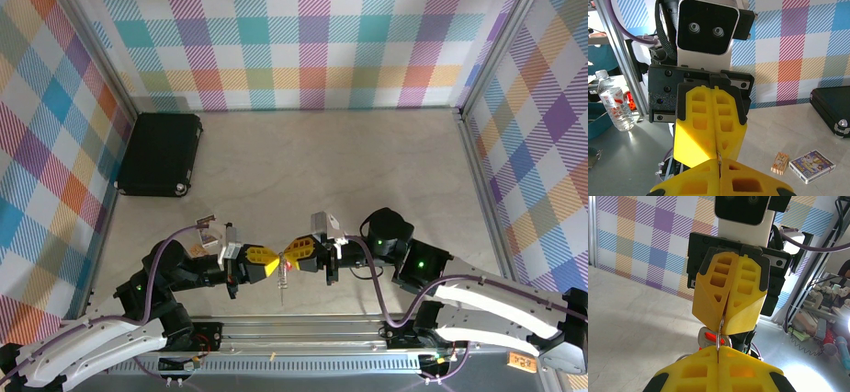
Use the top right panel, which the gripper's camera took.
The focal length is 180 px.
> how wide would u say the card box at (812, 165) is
0.061 m
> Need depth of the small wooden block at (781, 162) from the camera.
0.449 m
